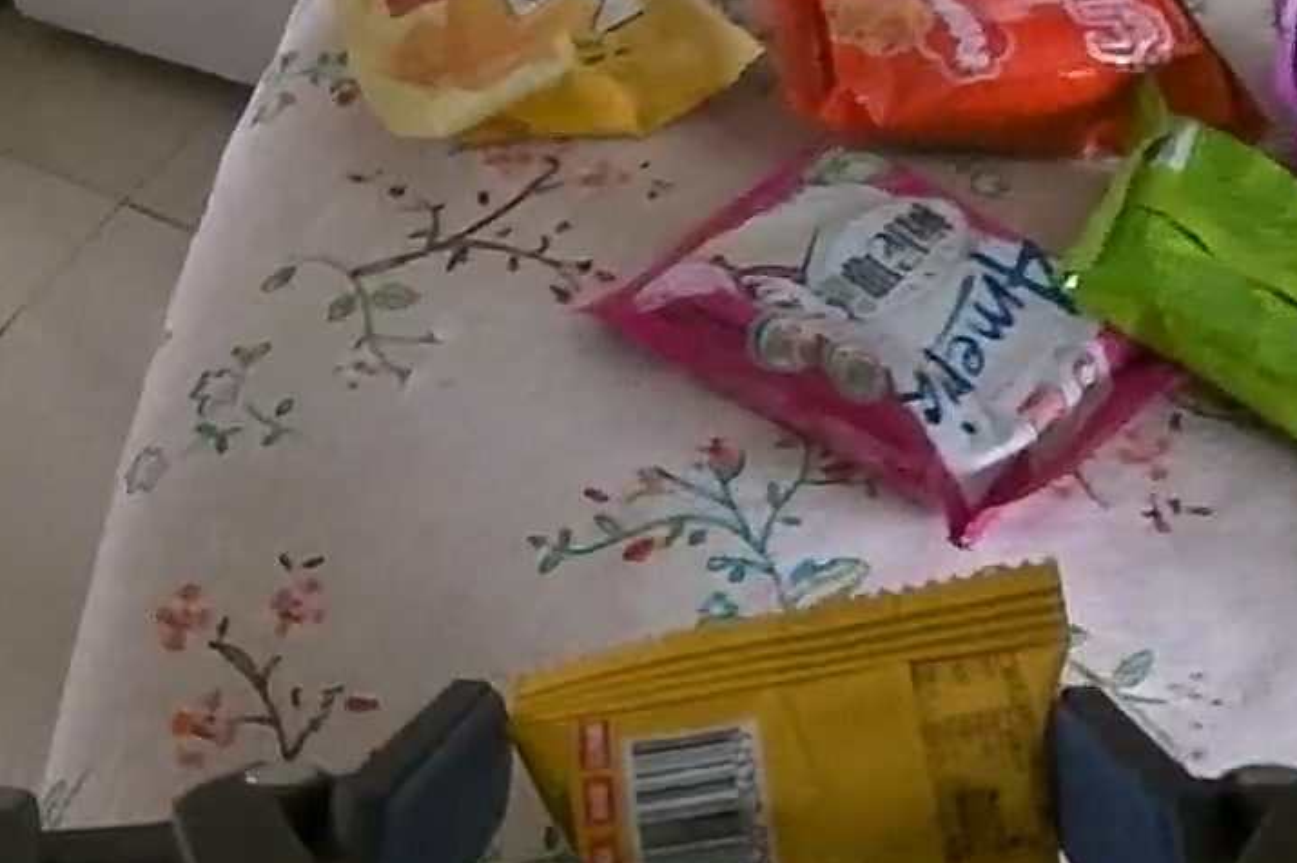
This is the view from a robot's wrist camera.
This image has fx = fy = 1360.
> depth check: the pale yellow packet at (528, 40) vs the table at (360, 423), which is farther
the pale yellow packet
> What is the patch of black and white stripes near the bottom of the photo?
It is a barcode printed on a yellow packet.
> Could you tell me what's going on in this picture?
A gripper is holding a wrapped item above a table with a floral cloth, where several colourful packets are lying.
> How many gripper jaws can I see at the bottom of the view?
There are two gripper jaws.
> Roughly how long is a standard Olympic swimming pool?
An Olympic swimming pool is 50 metres long.
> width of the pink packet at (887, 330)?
roughly 78 mm
